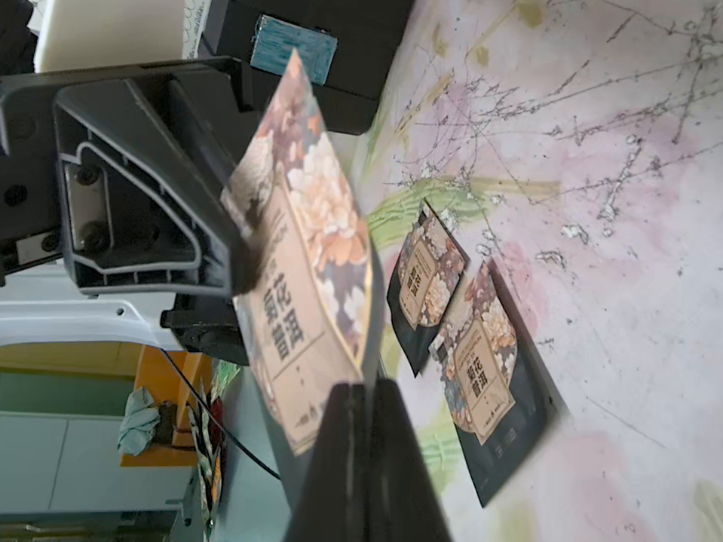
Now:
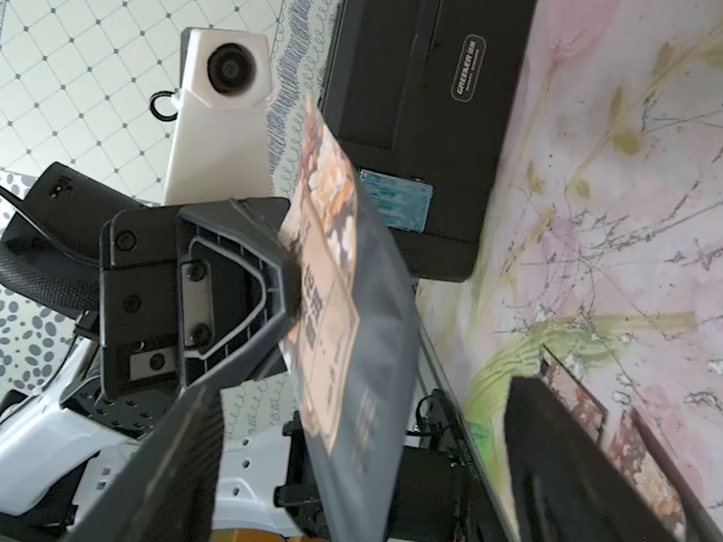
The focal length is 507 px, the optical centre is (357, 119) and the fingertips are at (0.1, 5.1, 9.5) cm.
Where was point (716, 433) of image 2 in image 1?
[556, 286]
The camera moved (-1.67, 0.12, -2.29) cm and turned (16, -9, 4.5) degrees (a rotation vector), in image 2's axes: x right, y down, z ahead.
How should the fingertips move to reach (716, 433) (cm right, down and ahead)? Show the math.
Same point in image 1: (556, 286)
Lens distortion: small, but non-square pixels can throw off triangulation
Estimated depth: about 22.7 cm
Right of the camera: about 16.1 cm
Down from the camera: about 13.2 cm
From the fingertips = (right, down, depth) - fingertips = (16.1, 13.2, 22.7) - (0.1, 5.1, 9.5) = (16.0, 8.1, 13.2) cm
Would the fingertips close on that exact spot? no
